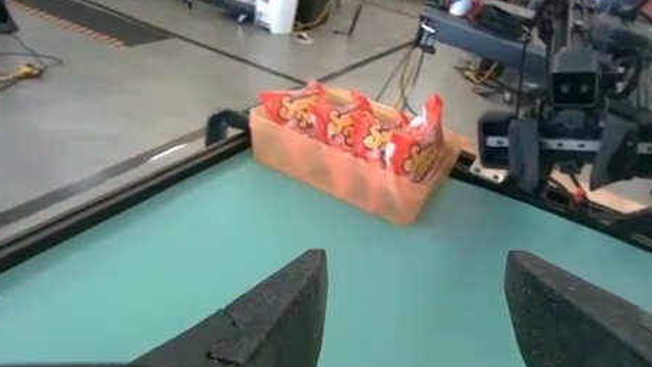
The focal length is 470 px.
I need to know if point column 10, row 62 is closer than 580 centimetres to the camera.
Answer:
Yes
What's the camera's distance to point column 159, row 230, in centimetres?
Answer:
It's 48.3 centimetres away.
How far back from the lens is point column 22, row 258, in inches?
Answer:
Somewhere near 16.5 inches.
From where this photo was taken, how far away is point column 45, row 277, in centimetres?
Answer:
Roughly 41.2 centimetres from the viewpoint.
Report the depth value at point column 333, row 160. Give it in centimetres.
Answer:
Approximately 57.1 centimetres.
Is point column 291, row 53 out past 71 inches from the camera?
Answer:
Yes
